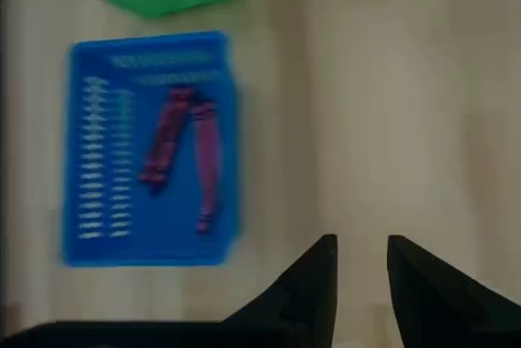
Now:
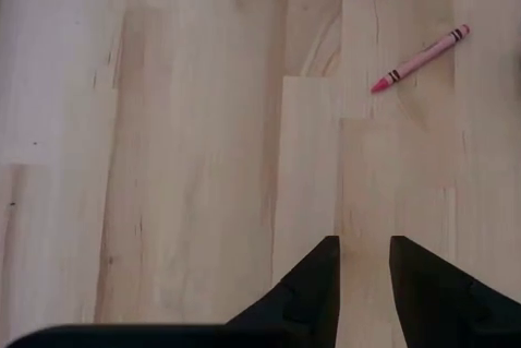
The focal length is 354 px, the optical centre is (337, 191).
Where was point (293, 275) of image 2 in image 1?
on the gripper
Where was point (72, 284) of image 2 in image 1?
out of view
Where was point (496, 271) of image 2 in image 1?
out of view
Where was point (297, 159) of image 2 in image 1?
out of view
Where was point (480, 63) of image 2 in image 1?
out of view
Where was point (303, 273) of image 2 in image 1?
on the gripper
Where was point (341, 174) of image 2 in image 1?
out of view
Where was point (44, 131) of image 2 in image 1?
hidden
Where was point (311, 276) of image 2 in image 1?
on the gripper
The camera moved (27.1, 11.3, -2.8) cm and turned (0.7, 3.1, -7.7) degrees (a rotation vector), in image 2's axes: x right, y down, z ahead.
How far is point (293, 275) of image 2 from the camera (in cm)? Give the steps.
In image 1: it moves with the camera, so can't triangulate
Depth by eye ≈ 7.5 cm
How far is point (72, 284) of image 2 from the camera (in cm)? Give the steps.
In image 1: out of view, so can't triangulate
Depth by eye ≈ 27.6 cm
